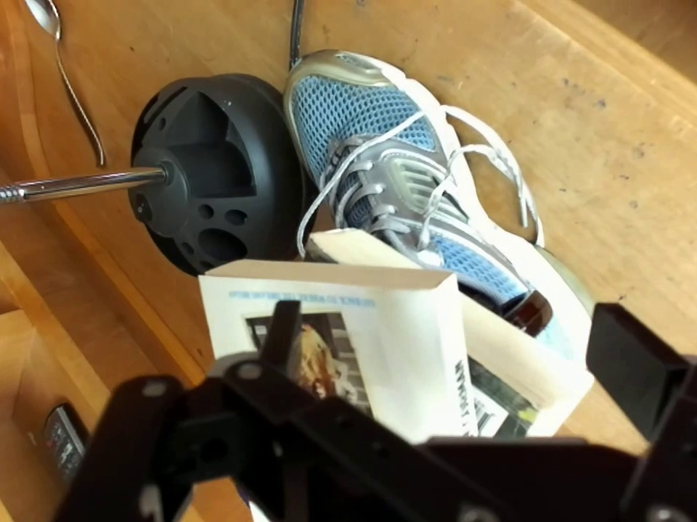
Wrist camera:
0.2 m — is the spot at x=504, y=167 closer than that to the camera? Yes or no?
no
How far back from the lens is the spot at x=22, y=212 in metres? Reply in plain English.
The spot at x=22, y=212 has a depth from the camera of 0.648 m.
Does the spot at x=621, y=29 appear deeper in the image than the spot at x=35, y=334? Yes or no?
yes
What's the range from the camera to the spot at x=57, y=236 in metres? Reply in plain English.
Along the camera's viewing axis, the spot at x=57, y=236 is 0.643 m out.
